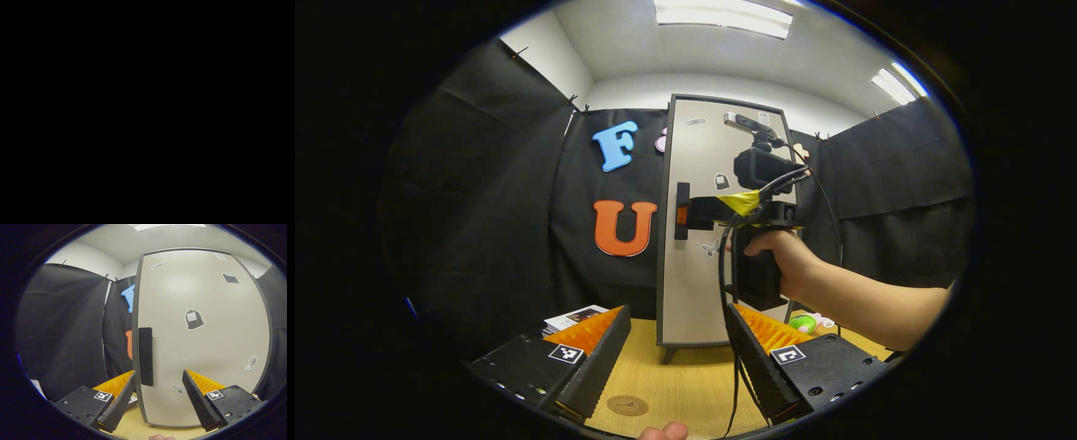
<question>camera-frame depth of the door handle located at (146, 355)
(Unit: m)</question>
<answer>The depth is 0.212 m.</answer>
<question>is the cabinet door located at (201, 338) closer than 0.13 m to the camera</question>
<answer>no</answer>
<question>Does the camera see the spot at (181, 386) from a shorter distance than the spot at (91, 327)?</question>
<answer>yes</answer>
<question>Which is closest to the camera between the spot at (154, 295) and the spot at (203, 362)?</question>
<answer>The spot at (203, 362) is closer.</answer>
